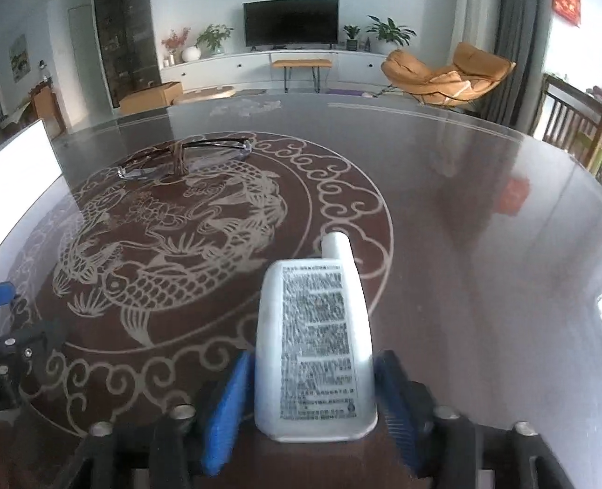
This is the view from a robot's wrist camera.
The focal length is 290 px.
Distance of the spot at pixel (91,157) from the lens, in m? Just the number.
0.350
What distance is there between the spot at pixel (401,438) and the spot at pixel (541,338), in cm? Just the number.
12.6
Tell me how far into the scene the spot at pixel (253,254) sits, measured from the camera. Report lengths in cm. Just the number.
17.4
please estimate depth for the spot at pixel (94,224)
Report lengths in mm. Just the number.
214
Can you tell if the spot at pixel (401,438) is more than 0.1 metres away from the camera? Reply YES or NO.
NO
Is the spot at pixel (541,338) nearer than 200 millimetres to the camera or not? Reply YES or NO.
YES
